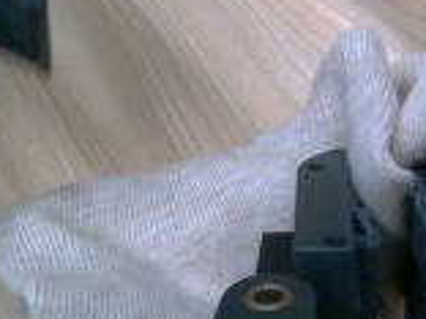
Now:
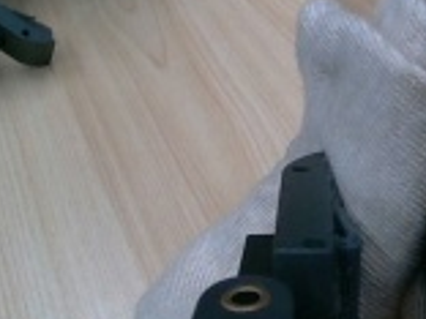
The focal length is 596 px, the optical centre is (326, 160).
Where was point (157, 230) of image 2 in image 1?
[26, 186]
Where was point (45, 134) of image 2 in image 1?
out of view
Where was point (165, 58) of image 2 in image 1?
out of view
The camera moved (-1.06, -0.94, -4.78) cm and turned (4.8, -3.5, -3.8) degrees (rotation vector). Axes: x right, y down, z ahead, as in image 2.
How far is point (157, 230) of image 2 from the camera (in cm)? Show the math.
Same point in image 1: (26, 186)
Lens distortion: small
With the camera's turn undone = (26, 186) rotated by (-4.8, 3.5, 3.8) degrees = (66, 216)
Shift in x = 66 - 157 = -91 px
Pixels from centre = 66 - 326 = -260 px
Depth = (focal length * move right - pixels from centre * move ahead) / shift = (596 * (-1.06) - (-260) * (-4.78)) / (-91) = (-631.76 - 1242.8) / (-91) = -1874.56 / (-91) = 20.6 cm
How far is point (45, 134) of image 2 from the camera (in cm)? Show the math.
Same point in image 1: out of view, so can't triangulate
Depth ≈ 24.5 cm
